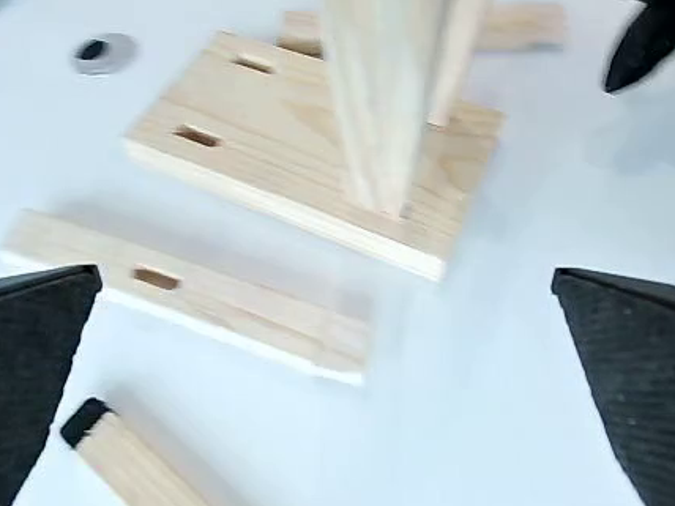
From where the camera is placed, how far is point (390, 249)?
30.6 cm

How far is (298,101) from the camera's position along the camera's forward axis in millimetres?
362

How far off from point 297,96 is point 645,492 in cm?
33.8

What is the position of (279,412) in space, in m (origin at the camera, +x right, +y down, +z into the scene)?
(-0.032, 0.087, 0.261)

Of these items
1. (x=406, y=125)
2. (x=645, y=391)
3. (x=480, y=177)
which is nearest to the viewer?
(x=645, y=391)

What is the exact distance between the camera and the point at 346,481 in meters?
0.24

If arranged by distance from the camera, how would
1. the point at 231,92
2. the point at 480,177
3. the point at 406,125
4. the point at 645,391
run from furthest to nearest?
1. the point at 231,92
2. the point at 480,177
3. the point at 406,125
4. the point at 645,391

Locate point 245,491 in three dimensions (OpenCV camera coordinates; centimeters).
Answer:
(-4.7, 12.0, 24.0)

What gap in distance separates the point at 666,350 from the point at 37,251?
34.4 centimetres

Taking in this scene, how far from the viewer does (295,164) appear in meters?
0.33

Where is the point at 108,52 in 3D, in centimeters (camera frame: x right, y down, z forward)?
(-22.1, -19.3, 45.1)

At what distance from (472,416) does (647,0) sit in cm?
28.4

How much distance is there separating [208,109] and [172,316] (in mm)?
168

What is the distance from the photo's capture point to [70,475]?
24.5 cm

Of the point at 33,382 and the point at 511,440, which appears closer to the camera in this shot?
the point at 33,382

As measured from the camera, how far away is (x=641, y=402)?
0.07 m

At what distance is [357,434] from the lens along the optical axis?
254mm

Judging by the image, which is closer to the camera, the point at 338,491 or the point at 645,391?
the point at 645,391

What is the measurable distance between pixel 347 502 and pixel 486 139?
0.24m

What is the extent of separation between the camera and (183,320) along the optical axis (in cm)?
27.2

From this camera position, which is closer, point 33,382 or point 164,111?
point 33,382

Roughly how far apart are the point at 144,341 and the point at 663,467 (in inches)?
10.61

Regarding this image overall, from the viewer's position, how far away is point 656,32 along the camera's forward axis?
30.7 cm
